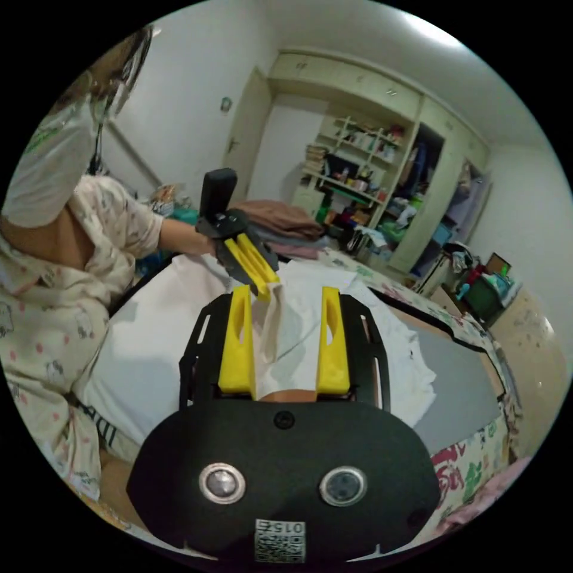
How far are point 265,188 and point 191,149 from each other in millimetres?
2188

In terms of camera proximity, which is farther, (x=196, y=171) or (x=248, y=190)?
(x=248, y=190)

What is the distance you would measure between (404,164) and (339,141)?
1422 millimetres

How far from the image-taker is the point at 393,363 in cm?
45.2

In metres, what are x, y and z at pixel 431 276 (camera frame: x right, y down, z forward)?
(2.526, -0.246, 2.268)

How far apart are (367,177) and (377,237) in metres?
1.570

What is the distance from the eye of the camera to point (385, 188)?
2600mm

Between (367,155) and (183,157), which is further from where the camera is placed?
(367,155)

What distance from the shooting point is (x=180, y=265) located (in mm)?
446

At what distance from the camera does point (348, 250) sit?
9.732 ft

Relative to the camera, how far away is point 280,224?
0.786m

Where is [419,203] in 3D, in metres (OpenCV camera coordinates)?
(2.568, -1.655, 2.367)

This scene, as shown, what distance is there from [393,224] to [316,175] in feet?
5.628

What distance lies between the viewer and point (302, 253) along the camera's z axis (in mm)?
886

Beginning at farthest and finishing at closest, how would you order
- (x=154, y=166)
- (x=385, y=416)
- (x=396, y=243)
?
(x=396, y=243)
(x=154, y=166)
(x=385, y=416)

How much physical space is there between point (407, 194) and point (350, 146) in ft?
5.141

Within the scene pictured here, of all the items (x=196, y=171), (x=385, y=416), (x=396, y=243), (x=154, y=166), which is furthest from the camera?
(x=396, y=243)

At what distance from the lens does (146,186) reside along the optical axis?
1395mm

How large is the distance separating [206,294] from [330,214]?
347.1 centimetres

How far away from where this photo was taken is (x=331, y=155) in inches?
102.00

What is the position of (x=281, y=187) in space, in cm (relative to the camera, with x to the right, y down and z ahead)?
(-7.0, -240.0, 351.1)

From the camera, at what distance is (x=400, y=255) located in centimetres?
292.7
